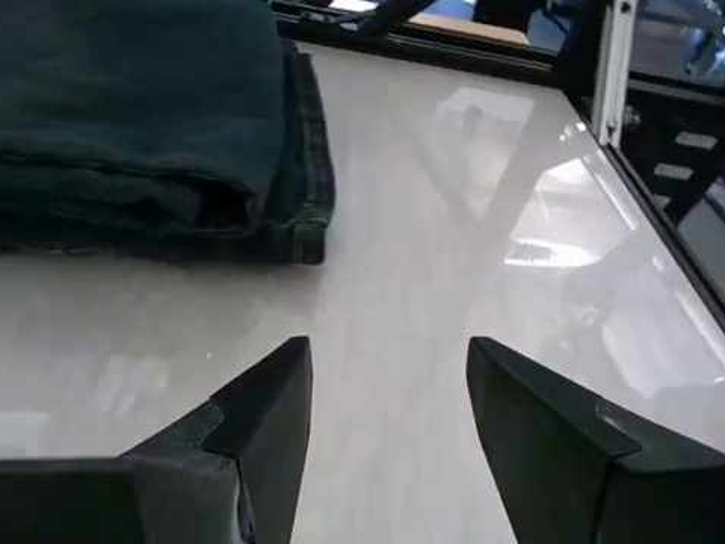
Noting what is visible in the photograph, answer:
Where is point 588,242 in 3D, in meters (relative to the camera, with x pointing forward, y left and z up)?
(0.347, -0.158, 0.020)

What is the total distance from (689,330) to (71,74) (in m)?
0.38

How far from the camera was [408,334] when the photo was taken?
0.837 feet

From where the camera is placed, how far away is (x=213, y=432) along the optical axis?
63mm

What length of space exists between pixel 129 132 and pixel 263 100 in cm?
7.5

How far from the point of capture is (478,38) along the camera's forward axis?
55.0cm

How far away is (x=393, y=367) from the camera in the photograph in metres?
0.24

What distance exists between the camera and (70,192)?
209 mm

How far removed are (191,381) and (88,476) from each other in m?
0.19

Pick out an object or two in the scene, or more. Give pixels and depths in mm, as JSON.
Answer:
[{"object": "jeans", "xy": [83, 136], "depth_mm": 216}]

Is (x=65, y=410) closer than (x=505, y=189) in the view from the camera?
Yes

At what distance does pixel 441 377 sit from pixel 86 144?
0.641 ft

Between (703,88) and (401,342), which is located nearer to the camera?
(401,342)

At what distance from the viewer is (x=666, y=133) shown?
582 mm

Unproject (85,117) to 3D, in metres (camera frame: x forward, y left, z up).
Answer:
(0.232, 0.135, 0.075)

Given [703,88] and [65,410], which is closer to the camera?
[65,410]

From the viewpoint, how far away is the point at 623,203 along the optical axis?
396mm

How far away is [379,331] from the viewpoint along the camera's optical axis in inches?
9.96
